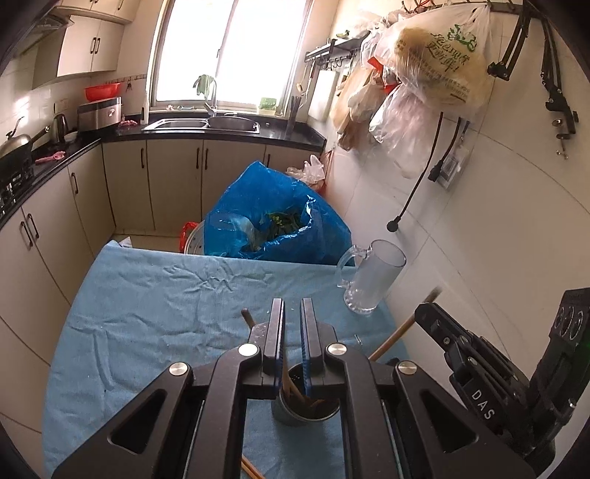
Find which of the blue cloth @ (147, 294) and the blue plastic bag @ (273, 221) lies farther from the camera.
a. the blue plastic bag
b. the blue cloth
a
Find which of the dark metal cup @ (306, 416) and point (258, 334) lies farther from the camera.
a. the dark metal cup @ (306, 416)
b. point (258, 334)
a
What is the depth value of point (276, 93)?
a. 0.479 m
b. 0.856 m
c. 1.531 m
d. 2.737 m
c
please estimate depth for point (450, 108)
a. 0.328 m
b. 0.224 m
a
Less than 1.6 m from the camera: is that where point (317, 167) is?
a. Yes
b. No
a
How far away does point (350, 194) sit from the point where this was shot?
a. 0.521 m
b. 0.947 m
b
